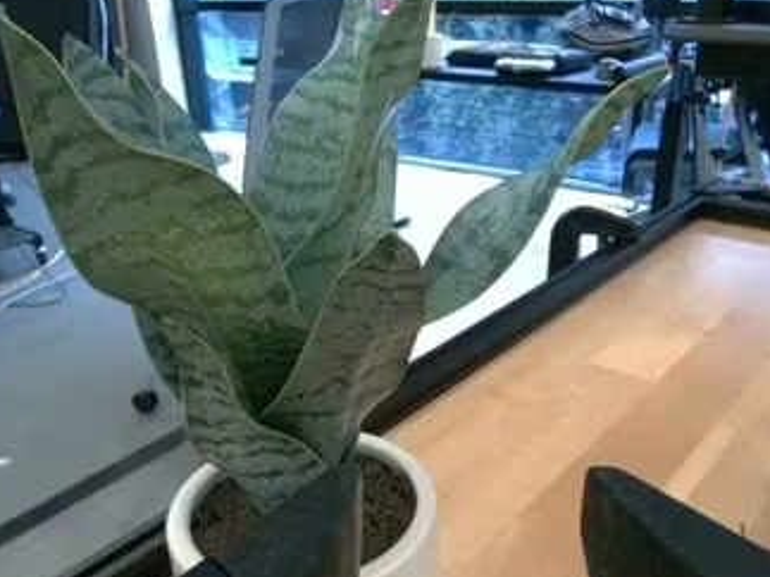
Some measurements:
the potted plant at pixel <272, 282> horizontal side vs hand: left
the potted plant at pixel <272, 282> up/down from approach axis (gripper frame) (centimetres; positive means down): -0.9
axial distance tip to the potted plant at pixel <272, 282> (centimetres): 8.9
